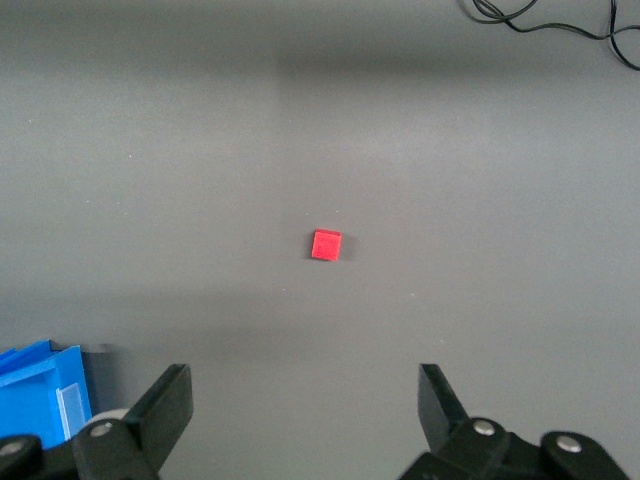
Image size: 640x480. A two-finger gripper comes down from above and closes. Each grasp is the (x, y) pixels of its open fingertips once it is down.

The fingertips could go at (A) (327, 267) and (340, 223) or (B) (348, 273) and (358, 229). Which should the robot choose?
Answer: A

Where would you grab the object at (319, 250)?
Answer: [[307, 240], [345, 247]]

